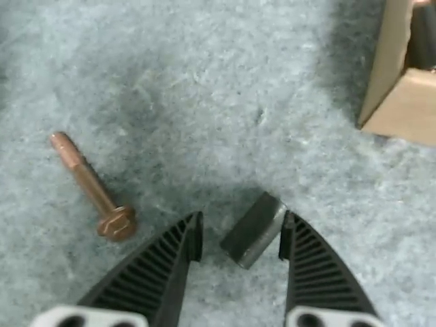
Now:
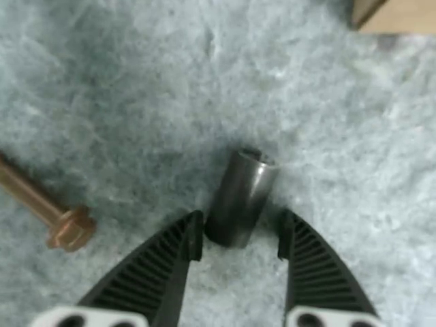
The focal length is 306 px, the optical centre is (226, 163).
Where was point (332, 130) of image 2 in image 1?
[336, 191]
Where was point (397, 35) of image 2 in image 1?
[388, 137]
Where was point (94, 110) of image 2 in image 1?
[166, 141]
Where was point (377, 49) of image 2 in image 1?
[374, 144]
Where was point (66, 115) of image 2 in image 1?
[144, 141]
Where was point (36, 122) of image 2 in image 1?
[120, 141]
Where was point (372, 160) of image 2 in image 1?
[363, 219]
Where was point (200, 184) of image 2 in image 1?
[228, 211]
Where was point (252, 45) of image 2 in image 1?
[288, 123]
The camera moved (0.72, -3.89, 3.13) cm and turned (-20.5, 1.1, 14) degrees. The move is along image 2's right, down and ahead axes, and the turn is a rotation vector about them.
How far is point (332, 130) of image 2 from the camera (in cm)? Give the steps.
Same point in image 1: (336, 191)
Lens distortion: small
Without the rotation = (336, 191) rotated by (20.5, -1.1, -14) degrees = (324, 52)
Parallax in y = 52 - 130 = -78 px
Pixels from centre = 52 - 163 = -111 px
Depth = (focal length × move down - pixels from centre × move ahead) / parallax = (306 × (-3.89) - (-111) × 3.13) / (-78) = (-1190.34 - (-347.43)) / (-78) = -842.91 / (-78) = 10.8 cm
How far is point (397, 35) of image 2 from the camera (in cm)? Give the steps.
Same point in image 1: (388, 137)
Lens distortion: small
Without the rotation = (388, 137) rotated by (20.5, -1.1, -14) degrees = (374, -25)
Parallax in y = -25 - 35 = -60 px
Pixels from centre = -25 - 163 = -188 px
Depth = (focal length × move down - pixels from centre × move ahead) / parallax = (306 × (-3.89) - (-188) × 3.13) / (-60) = (-1190.34 - (-588.44)) / (-60) = -601.9 / (-60) = 10.0 cm
